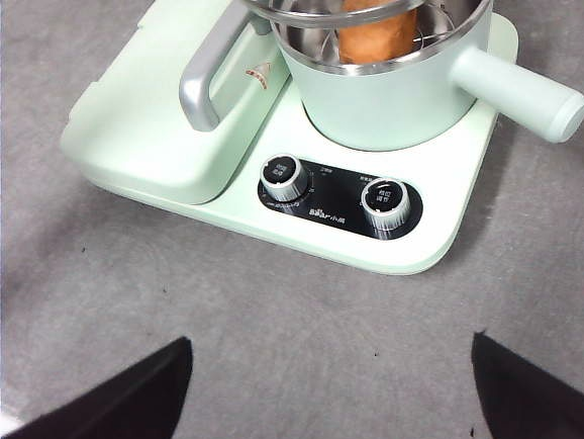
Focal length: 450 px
Query: Select left or right: where is the gripper relative to the orange-brown potato at (380, 40) in the picture?
(A) right
(B) left
Result: (B) left
Query: Is the claw left of the small mint-green cylindrical steamer pot at (396, 103)?
(A) Yes
(B) No
Result: (A) Yes
Query: To increase the distance from the small mint-green cylindrical steamer pot at (396, 103), which vertical direction in the image should the gripper take?
(A) up
(B) down
Result: (B) down
